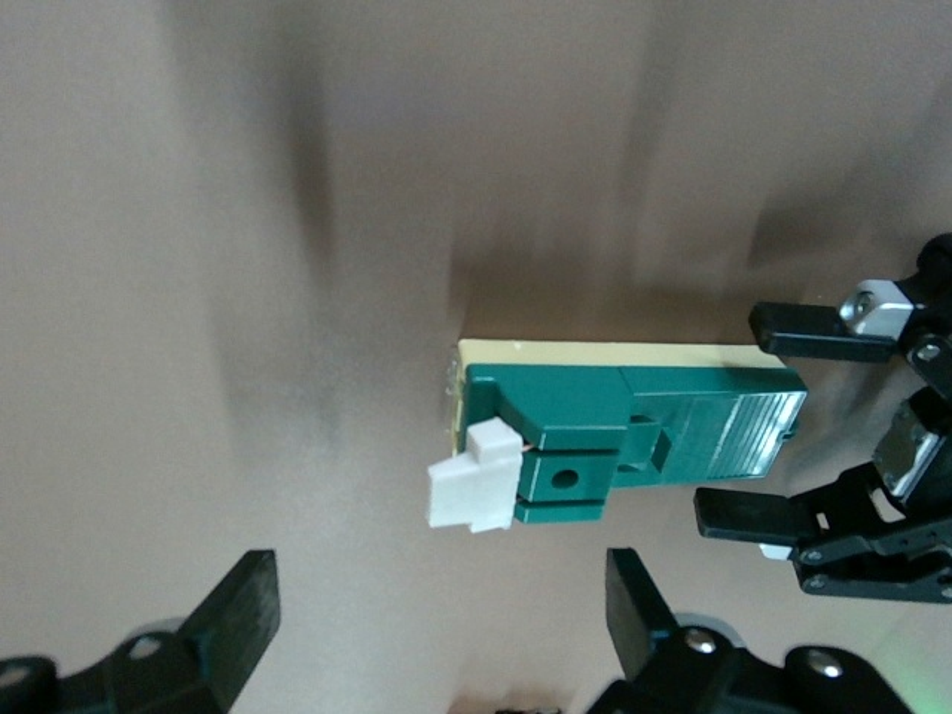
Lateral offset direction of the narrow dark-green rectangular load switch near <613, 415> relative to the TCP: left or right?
Right
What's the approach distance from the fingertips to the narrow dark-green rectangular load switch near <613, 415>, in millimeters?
14 mm
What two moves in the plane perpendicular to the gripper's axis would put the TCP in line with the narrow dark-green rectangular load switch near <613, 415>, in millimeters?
51 mm right, 41 mm up
